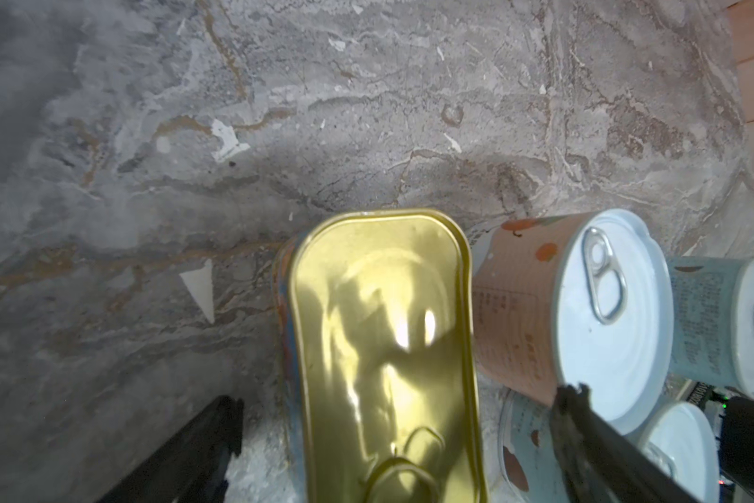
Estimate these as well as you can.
Q1. Relative to the claw's center line in the wrist camera, how far up or down is the pink-labelled can at (572, 291), in mm? Tell me briefly.
A1. It's 21 mm up.

Q2. Give the straight-line distance between the gold tin at (374, 276) and the tool tip. Report lengths in mm. Tell me briefly.
A2. 39 mm.

Q3. How much more must the gripper move forward for its fingers to be level with the pink-labelled can at (572, 291), in mm? Tell me briefly.
A3. 26 mm forward.

Q4. How far left or right should I steer the arm to line up with the pink-labelled can at (572, 291), in mm? Tell me briefly.
A4. Close to 63 mm to the right.

